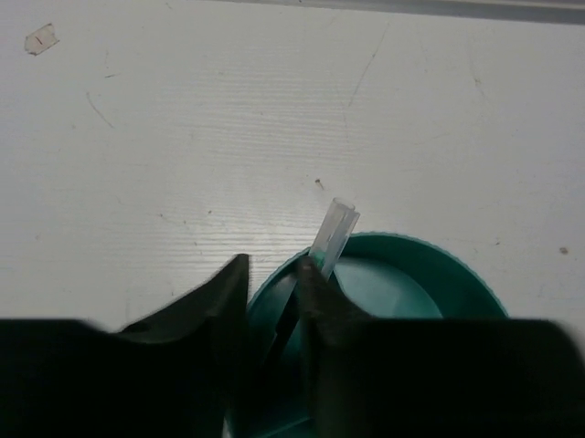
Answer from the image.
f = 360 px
left or right from the fingertips to the round teal organizer at (397, 276) - right
the round teal organizer at (397, 276) ahead of fingertips along the tool axis - 49 millimeters
